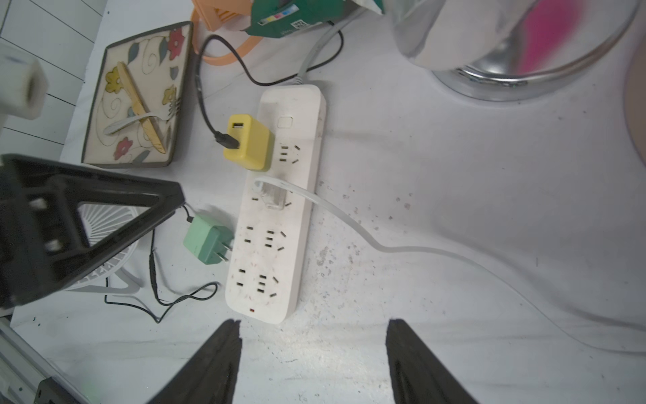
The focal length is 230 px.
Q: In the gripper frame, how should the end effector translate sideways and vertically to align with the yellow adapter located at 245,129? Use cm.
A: Go 6.5 centimetres left and 5.1 centimetres up.
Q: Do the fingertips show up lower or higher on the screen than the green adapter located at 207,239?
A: The fingertips are lower in the shot.
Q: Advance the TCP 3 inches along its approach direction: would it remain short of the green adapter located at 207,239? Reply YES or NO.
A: YES
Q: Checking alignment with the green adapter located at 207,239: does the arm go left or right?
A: Left, as far as I can tell.
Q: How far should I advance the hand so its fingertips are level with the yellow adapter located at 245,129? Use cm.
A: Looks like 14.4 centimetres.
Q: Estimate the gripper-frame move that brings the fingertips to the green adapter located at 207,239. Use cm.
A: It's 12.6 centimetres left, 6.2 centimetres down and 14.8 centimetres forward in the gripper's frame.
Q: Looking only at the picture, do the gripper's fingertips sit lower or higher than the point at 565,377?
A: The gripper's fingertips are higher in the picture.
